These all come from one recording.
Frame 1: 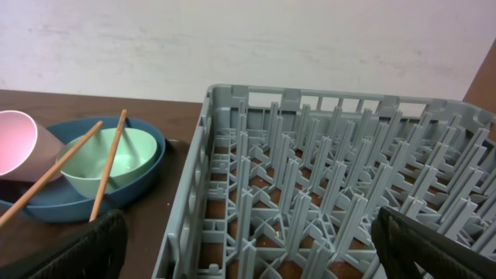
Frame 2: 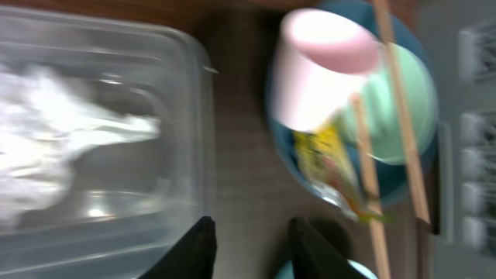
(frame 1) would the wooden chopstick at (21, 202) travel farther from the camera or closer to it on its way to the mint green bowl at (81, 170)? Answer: Farther.
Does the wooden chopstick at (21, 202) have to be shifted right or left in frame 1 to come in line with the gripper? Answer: Right.
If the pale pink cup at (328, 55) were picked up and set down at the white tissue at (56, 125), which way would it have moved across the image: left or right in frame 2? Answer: Left.
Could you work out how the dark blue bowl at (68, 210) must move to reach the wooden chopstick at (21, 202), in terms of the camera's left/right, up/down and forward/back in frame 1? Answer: 0.029 meters left, 0.013 meters up, 0.021 meters back.
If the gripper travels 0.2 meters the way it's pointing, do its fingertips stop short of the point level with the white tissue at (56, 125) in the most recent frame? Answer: No.
